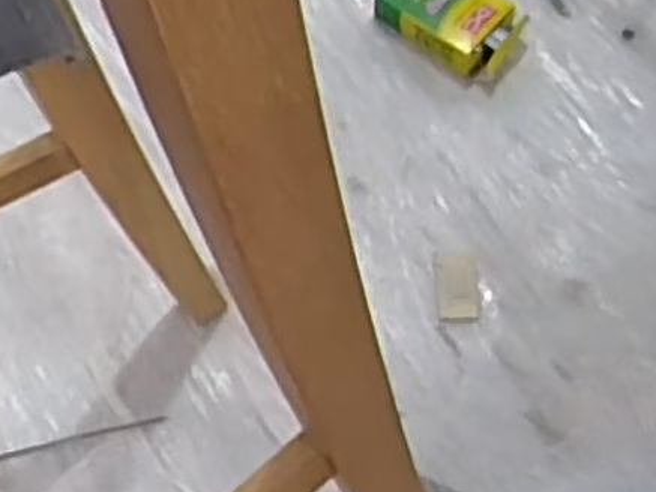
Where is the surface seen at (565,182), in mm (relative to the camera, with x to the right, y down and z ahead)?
(209, -56, 945)

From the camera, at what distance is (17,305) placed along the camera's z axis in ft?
2.884

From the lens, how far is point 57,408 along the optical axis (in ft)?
2.758

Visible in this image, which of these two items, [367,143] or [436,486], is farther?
[367,143]

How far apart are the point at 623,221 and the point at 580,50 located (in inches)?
7.58

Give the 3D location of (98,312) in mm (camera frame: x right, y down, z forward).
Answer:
(-190, 55, 879)

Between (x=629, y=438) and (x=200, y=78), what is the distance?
615 millimetres

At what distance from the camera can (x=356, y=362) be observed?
1.538 feet

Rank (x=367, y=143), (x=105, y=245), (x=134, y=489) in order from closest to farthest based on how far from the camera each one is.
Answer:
(x=134, y=489), (x=105, y=245), (x=367, y=143)

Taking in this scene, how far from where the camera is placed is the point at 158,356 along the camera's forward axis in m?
0.860

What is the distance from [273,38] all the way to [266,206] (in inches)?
2.63

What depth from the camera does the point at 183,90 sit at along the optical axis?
0.303 metres

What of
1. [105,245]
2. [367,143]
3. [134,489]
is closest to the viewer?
[134,489]

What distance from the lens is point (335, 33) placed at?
1.047m

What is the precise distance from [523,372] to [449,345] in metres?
0.062

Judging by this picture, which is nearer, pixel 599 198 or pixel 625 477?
pixel 625 477

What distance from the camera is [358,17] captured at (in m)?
1.051

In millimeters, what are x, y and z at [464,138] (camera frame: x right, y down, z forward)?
(125, -98, 977)

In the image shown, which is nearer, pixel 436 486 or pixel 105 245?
pixel 436 486

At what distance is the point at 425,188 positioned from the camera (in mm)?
950

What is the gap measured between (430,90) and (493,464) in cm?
36.8

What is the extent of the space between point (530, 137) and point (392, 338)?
24.0cm

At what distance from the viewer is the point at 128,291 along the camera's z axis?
88.6 cm
